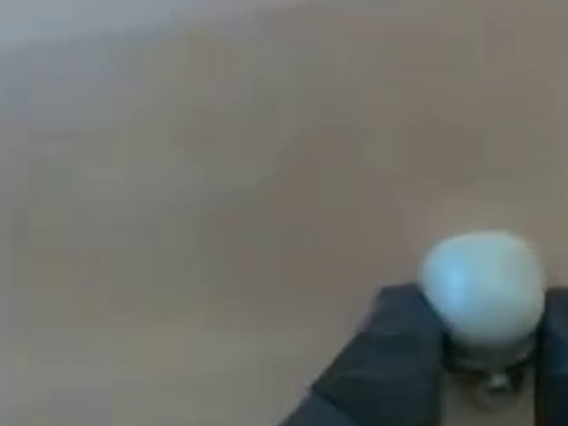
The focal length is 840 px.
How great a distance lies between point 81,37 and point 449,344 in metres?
0.056

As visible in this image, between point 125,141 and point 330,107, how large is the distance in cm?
2.5

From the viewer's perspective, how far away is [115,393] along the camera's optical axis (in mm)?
112

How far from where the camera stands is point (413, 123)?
9.9cm

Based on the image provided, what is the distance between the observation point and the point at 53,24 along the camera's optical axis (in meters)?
0.100

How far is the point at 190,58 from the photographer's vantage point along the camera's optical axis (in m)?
0.100

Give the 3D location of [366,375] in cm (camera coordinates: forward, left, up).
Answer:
(7.8, -0.8, -1.5)

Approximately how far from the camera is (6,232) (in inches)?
4.24

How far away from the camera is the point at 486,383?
0.103 meters

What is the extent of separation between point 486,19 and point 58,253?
59 mm

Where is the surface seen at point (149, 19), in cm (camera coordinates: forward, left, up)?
(9.9, 1.5, 2.2)

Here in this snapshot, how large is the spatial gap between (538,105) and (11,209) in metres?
0.065

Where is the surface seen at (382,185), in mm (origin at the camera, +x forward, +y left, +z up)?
(102, -12, 3)

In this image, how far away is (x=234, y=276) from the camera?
0.106m

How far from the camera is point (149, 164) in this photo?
0.340 feet

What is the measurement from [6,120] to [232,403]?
44 mm

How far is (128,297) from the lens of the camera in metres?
0.109

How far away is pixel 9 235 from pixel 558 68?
69 mm
